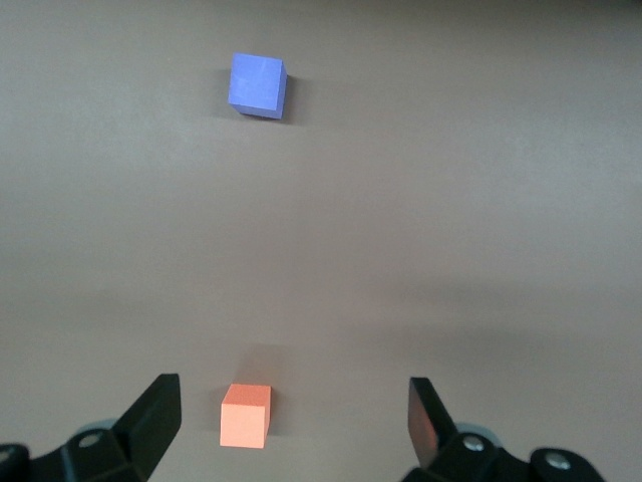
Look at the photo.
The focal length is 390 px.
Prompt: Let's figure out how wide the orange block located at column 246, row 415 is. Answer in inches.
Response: 2.6

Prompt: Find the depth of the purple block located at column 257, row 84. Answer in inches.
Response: 18.2

